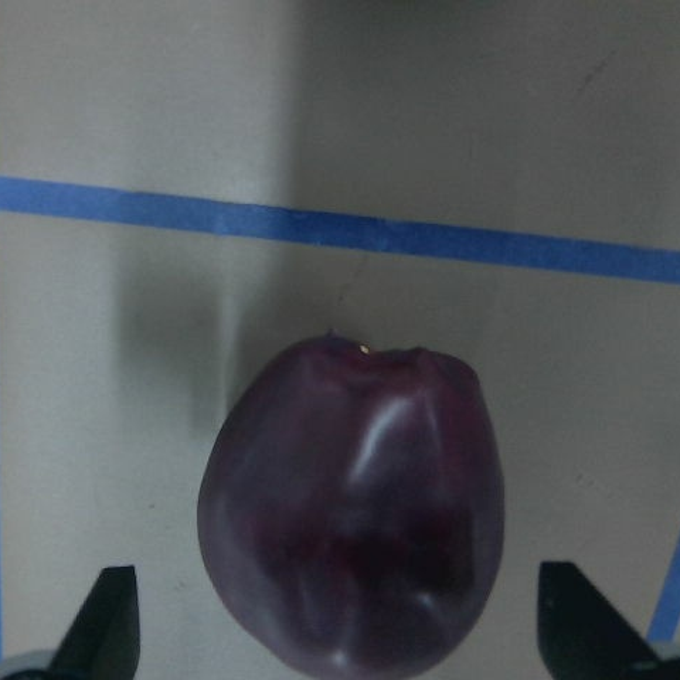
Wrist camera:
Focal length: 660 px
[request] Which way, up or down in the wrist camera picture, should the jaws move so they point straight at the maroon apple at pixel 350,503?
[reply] up
